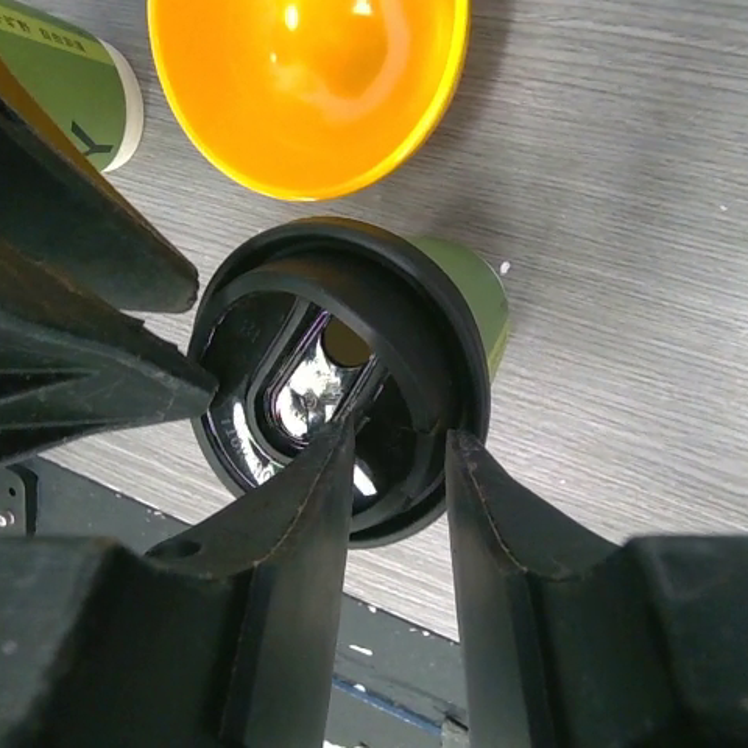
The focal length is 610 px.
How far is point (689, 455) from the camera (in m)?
0.25
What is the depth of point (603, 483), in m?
0.26
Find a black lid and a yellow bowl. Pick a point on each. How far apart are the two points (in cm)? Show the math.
Black lid: at (318, 343), depth ≈ 15.3 cm
Yellow bowl: at (307, 97), depth ≈ 23.1 cm
Difference in the image plane ≈ 9.9 cm
Depth difference = 23.1 - 15.3 = 7.8 cm
Straight-line distance = √(difference in the image plane² + depth difference²) = √(9.9² + 7.8²) = 12.6 cm
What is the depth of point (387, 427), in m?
0.15
